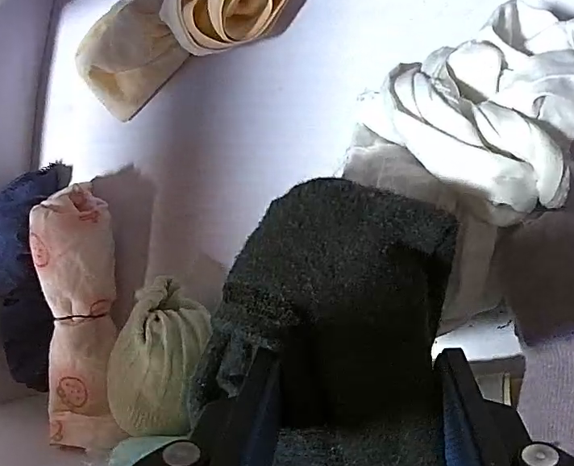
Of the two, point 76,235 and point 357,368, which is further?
point 76,235

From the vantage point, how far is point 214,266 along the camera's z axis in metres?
0.269

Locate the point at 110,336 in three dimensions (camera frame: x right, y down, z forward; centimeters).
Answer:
(-11.3, 6.5, 29.6)

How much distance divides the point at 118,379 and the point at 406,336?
0.195 m

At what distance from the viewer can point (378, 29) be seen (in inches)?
8.85

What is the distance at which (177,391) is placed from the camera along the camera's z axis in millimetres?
236

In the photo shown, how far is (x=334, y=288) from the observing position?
0.118 m

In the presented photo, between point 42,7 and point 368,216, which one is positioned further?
point 42,7

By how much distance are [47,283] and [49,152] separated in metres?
0.126

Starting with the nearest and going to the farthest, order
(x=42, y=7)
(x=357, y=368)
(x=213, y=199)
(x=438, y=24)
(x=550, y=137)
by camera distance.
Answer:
1. (x=357, y=368)
2. (x=550, y=137)
3. (x=438, y=24)
4. (x=213, y=199)
5. (x=42, y=7)

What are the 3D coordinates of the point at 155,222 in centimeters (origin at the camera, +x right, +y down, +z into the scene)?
(-8.1, -0.6, 29.5)

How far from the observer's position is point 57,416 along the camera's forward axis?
0.916 ft

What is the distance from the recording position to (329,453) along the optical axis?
0.376 ft

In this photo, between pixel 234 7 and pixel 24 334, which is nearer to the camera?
pixel 234 7

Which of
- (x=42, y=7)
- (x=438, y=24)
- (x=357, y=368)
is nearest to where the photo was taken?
(x=357, y=368)

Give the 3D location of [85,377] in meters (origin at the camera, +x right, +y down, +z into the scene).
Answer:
(-0.127, 0.088, 0.281)

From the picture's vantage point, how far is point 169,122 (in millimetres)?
292

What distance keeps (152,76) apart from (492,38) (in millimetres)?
205

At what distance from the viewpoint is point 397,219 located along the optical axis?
0.402 ft

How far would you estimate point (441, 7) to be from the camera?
208mm

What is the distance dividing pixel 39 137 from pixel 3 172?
4.2cm

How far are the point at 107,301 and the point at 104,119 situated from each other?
0.407 feet

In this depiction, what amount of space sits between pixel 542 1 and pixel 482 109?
0.083m
